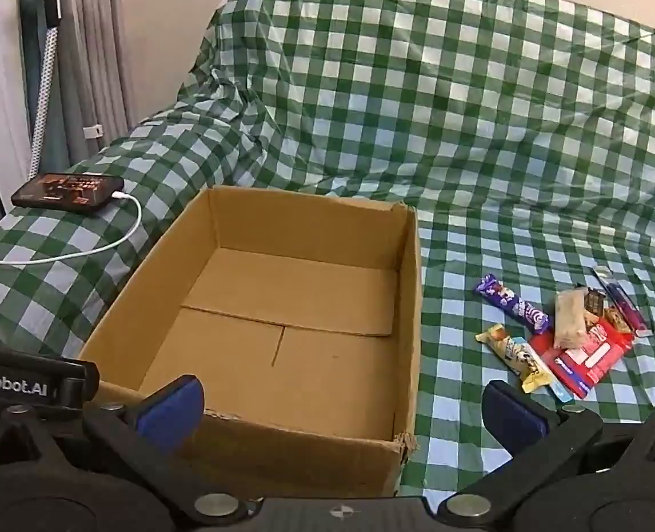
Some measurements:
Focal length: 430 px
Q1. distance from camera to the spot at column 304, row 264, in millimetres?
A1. about 598 millimetres

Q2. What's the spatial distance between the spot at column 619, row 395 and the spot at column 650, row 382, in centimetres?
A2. about 6.2 centimetres

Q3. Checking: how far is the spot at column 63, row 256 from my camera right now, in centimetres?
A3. about 38.8 centimetres

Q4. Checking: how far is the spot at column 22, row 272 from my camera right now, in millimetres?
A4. about 368 millimetres

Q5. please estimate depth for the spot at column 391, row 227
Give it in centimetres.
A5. about 55.6 centimetres

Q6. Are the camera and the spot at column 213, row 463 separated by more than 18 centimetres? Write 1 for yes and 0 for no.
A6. 1

